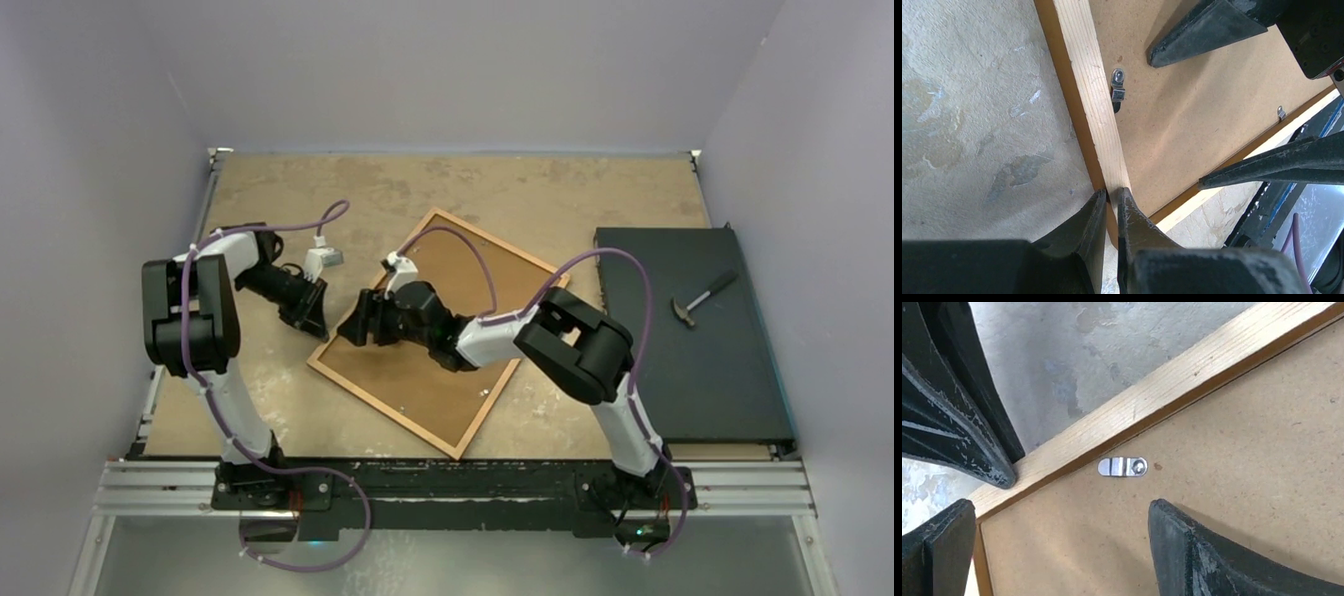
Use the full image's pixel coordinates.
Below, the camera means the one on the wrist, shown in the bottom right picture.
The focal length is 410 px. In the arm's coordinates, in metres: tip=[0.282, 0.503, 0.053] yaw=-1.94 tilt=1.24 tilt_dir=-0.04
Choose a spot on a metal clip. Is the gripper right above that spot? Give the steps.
Metal clip: pixel (1124, 466)
Spot straight below the gripper: (1106, 512)
Offset right in the image ≈ 0.009 m
Offset up in the image ≈ 0.018 m
Image right, in the arm's axes = (cos(yaw), sin(yaw)) = (cos(-1.94), sin(-1.94)) = (-0.361, -0.933)
Image up, in the arm's axes = (-sin(yaw), cos(yaw)) = (0.933, -0.361)
Move = offset right · image right + offset up · image up = 0.009 · (-0.361, -0.933) + 0.018 · (0.933, -0.361) = (0.014, -0.015) m
New position = tip + move = (0.282, 0.503) + (0.014, -0.015) = (0.296, 0.488) m
Length of the move = √(0.014² + (-0.015)²) = 0.021 m
Lined up (within 0.02 m)? 0.021 ≥ 0.02, so no
